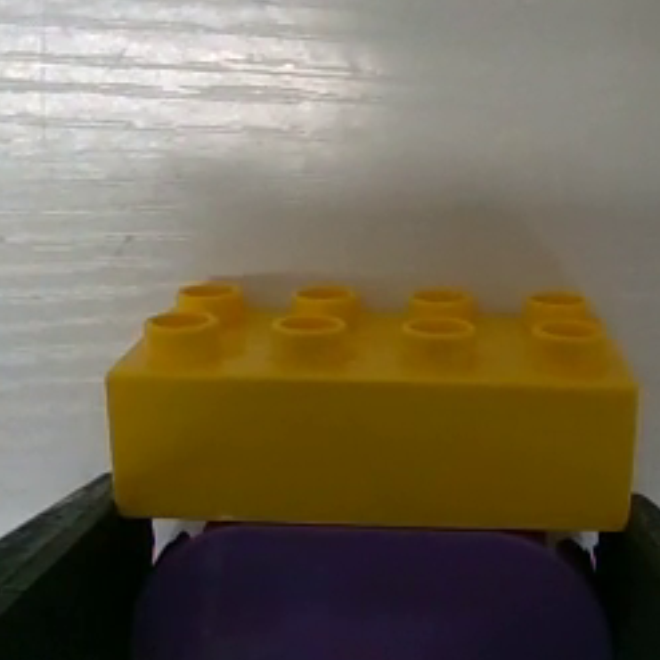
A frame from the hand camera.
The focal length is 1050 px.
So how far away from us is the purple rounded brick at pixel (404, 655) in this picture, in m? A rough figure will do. Approx. 0.13 metres.
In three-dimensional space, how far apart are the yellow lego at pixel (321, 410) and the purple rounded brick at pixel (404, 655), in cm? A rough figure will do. Approx. 3 centimetres.
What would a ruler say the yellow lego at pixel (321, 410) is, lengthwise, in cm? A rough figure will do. Approx. 6 centimetres.
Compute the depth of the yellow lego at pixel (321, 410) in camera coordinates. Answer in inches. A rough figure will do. Approx. 5 inches.
